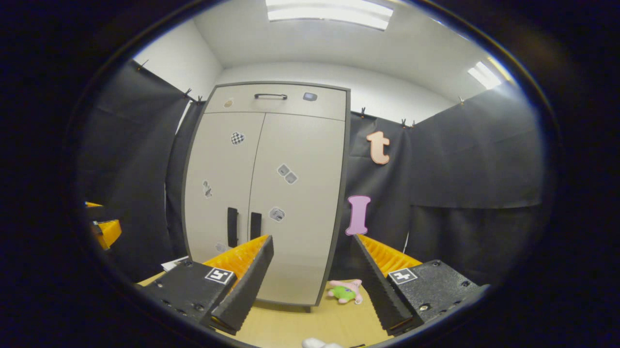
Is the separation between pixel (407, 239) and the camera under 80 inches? yep
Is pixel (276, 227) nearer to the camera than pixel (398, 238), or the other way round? pixel (276, 227)
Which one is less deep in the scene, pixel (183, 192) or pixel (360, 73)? pixel (183, 192)
